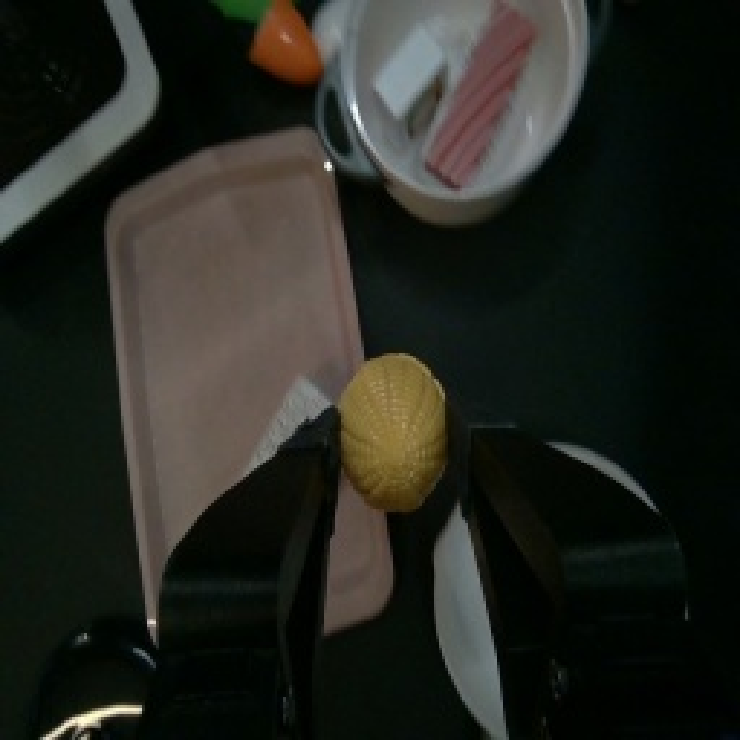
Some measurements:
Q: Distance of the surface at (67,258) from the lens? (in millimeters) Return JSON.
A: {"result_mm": 287}
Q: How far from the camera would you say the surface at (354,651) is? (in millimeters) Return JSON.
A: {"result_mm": 242}
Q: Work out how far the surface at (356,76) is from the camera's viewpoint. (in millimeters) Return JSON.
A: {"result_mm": 226}
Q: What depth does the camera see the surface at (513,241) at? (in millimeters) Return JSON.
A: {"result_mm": 255}
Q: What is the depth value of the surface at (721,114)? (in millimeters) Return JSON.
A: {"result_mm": 248}
